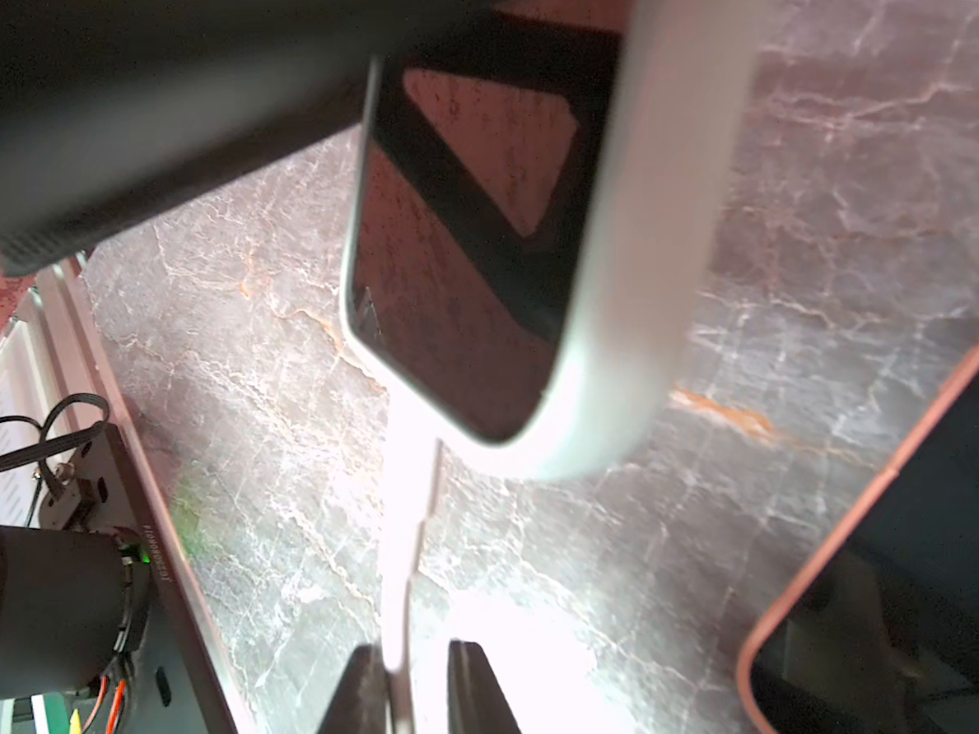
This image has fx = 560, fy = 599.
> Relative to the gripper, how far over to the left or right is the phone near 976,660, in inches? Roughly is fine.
Something like 4 in right.
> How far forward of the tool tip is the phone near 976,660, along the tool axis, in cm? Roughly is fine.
1 cm ahead.
